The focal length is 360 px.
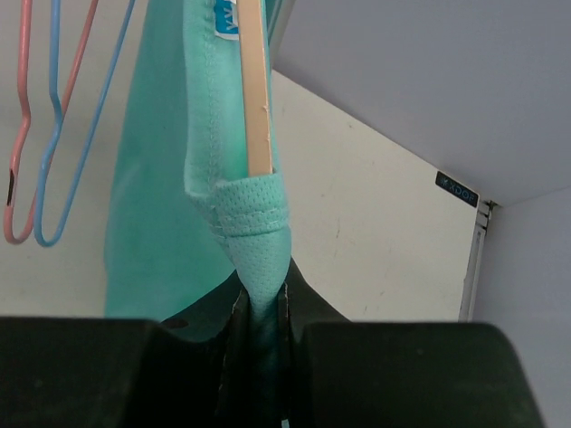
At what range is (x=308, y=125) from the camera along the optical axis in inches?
25.31

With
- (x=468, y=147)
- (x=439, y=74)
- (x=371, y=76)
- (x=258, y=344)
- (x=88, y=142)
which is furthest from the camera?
(x=468, y=147)

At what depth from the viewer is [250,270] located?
10.0 cm

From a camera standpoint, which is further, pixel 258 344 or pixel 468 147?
pixel 468 147

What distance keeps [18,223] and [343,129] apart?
0.530 m

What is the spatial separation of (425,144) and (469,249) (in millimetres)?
225

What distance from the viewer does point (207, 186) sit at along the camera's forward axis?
10.6 cm

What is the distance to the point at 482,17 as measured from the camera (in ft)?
1.475

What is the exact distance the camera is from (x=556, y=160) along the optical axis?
1.988 feet

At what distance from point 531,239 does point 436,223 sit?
0.582 feet

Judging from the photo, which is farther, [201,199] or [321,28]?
[321,28]

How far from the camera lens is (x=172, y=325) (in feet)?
0.243

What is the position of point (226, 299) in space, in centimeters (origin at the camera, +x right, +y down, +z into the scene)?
(-1.6, 2.3, 9.3)

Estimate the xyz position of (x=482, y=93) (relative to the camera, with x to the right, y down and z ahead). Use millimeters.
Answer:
(304, -186, 545)

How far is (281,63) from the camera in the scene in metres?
0.643

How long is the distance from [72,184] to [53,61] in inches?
7.49

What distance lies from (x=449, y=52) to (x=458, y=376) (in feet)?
1.894

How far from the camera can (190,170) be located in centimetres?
11.0

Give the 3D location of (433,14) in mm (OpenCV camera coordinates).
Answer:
(195, -264, 468)

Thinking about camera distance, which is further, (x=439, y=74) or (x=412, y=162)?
(x=412, y=162)

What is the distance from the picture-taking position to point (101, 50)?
548 mm

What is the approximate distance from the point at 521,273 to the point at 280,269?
707 millimetres

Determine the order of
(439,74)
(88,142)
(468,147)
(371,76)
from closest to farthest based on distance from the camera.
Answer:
(88,142) < (439,74) < (371,76) < (468,147)
